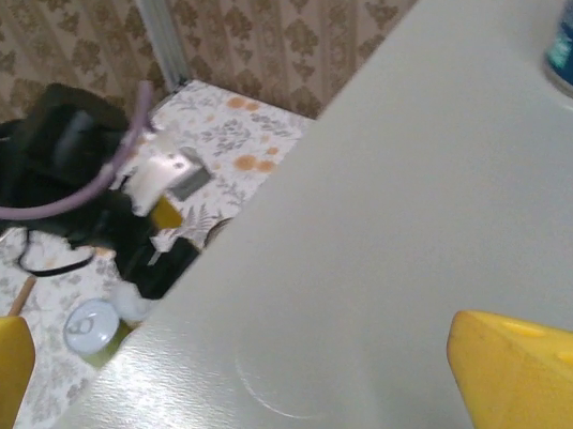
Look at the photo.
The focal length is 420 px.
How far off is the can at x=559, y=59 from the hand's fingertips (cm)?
27.6 cm
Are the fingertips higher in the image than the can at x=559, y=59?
no
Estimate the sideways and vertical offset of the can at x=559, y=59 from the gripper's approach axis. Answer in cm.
right: 19.9 cm and up: 2.8 cm
